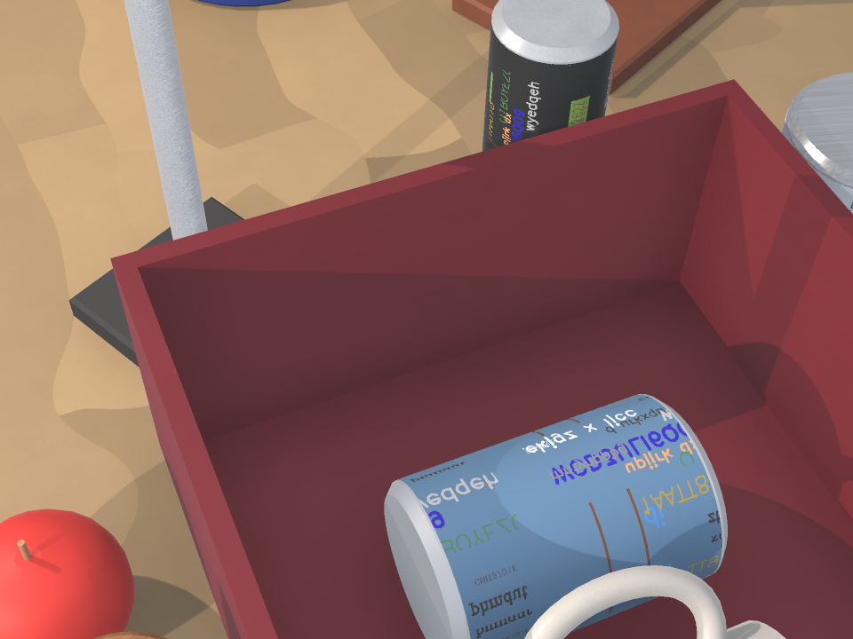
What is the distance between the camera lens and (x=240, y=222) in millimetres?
463

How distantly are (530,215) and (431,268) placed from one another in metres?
0.046

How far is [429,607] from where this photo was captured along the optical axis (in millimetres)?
456

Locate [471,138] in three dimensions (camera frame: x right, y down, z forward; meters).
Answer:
(0.024, -0.096, 0.669)

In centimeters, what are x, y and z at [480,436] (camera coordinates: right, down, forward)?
(2.3, 5.0, 54.6)

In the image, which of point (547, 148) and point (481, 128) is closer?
point (547, 148)

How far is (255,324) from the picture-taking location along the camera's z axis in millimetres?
498

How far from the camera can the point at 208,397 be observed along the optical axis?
1.706ft

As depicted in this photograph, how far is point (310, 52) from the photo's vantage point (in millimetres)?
711

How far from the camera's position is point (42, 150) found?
0.657 m

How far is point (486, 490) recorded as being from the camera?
44.3 centimetres

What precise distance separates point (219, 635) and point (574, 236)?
0.219 meters

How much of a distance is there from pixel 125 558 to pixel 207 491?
97 millimetres

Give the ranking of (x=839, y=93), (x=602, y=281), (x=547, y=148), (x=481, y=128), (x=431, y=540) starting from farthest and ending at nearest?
(x=481, y=128)
(x=602, y=281)
(x=839, y=93)
(x=547, y=148)
(x=431, y=540)

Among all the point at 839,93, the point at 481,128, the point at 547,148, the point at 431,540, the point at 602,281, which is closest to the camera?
the point at 431,540

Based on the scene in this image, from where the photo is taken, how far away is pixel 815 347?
508 millimetres

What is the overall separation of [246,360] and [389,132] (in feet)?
0.666

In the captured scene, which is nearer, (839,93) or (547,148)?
(547,148)

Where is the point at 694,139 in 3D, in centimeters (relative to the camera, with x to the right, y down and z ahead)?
(11.1, -7.5, 52.5)

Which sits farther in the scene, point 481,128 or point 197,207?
point 481,128

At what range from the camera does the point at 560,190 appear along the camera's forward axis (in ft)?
1.684

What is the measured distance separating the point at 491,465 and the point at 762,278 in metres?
0.156

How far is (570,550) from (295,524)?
13.0 cm
